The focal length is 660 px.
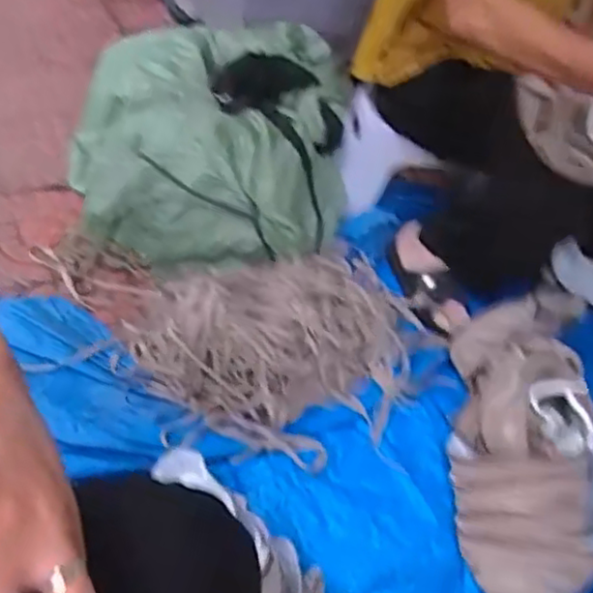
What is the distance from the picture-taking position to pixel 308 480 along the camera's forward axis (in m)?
0.913

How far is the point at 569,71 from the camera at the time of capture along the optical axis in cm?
70.8

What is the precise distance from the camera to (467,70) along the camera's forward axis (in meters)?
1.043

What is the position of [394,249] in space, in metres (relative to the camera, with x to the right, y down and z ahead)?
(0.181, -0.089, 1.255)

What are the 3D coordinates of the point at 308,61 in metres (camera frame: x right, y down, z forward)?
(0.022, -0.475, 1.341)

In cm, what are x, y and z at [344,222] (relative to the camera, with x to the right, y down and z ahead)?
(9.2, -14.1, 128.3)

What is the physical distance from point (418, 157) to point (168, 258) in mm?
483

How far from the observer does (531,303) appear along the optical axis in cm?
98.1

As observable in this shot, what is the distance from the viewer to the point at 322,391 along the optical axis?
1015 millimetres

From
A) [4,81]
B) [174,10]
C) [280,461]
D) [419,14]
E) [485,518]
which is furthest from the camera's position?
[174,10]

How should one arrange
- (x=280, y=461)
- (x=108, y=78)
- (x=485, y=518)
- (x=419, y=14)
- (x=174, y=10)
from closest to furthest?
(x=485, y=518)
(x=280, y=461)
(x=419, y=14)
(x=108, y=78)
(x=174, y=10)

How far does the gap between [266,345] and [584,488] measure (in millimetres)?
427

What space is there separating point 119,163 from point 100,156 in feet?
0.161

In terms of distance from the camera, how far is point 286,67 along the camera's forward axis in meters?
1.310

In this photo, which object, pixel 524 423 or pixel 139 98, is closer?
pixel 524 423

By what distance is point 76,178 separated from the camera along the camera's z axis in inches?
44.43

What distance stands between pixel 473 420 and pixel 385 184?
21.39 inches

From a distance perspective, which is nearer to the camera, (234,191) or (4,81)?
(234,191)

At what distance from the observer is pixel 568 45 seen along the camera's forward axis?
707mm

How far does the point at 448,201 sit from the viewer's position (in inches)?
47.58

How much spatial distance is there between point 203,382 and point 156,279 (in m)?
0.281

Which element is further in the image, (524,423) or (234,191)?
(234,191)

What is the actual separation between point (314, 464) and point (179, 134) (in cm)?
56.9
